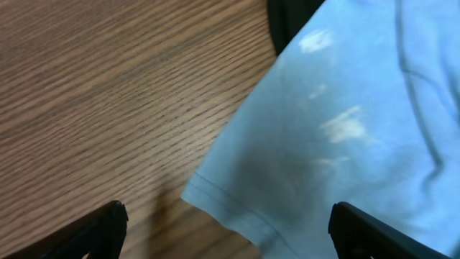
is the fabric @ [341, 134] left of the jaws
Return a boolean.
false
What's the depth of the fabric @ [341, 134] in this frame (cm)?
13.3 cm
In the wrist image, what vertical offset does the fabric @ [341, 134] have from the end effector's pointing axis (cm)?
1.3 cm up
